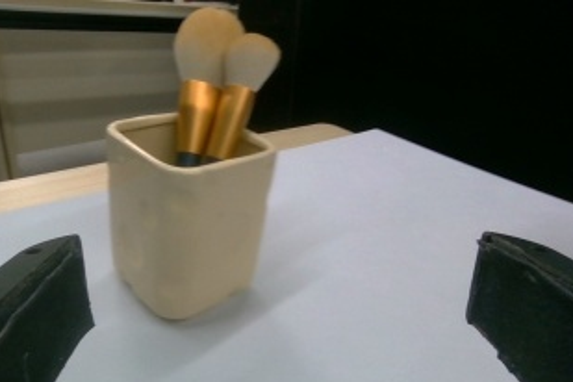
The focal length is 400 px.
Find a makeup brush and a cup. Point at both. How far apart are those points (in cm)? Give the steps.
Makeup brush: pixel (253, 60), depth ≈ 24.0 cm
Cup: pixel (186, 210), depth ≈ 20.8 cm
Difference across the image ≈ 9.8 cm
Depth difference = 24.0 − 20.8 = 3.2 cm
Distance = √(difference across the image² + depth difference²) = √(9.8² + 3.2²) = 10.3 cm
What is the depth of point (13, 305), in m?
0.07
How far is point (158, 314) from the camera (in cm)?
25.2
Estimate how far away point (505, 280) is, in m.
0.08
